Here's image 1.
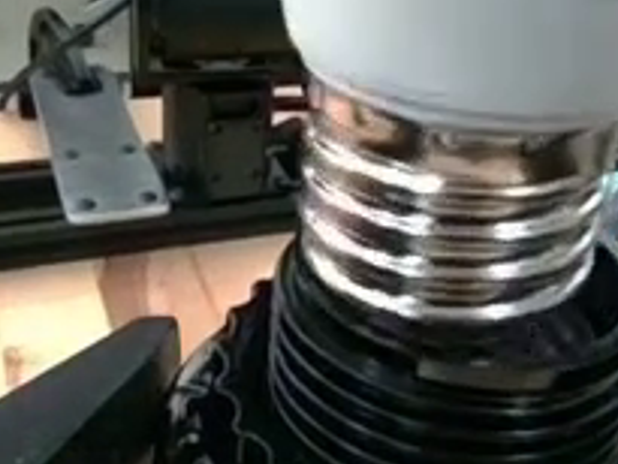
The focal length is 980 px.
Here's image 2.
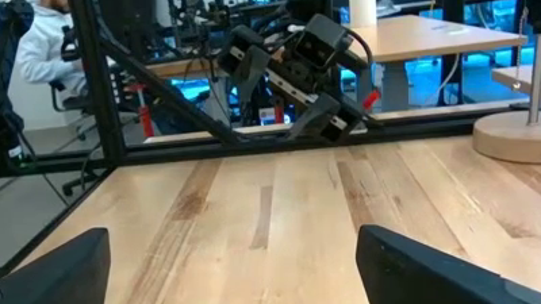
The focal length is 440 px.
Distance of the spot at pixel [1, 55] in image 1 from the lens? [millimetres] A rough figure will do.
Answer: 2660
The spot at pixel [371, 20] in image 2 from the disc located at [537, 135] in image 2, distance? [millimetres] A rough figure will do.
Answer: 2580
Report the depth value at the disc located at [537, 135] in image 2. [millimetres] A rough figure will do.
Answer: 620
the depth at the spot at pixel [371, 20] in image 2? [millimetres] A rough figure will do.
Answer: 3046
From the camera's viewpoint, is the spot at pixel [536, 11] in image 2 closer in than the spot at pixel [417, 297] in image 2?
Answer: no
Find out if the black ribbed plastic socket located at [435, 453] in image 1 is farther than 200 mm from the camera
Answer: no
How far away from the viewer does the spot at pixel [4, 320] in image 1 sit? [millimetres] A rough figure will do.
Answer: 440
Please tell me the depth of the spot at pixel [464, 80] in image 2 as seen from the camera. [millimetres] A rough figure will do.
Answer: 3059
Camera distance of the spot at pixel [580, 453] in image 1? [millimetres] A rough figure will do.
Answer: 82
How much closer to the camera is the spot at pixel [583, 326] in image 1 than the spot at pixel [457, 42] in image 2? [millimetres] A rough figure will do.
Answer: 1720
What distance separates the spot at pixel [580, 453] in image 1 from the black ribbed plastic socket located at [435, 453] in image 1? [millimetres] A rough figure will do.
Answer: 13
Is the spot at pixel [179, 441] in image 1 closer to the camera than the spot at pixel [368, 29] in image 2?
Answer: yes
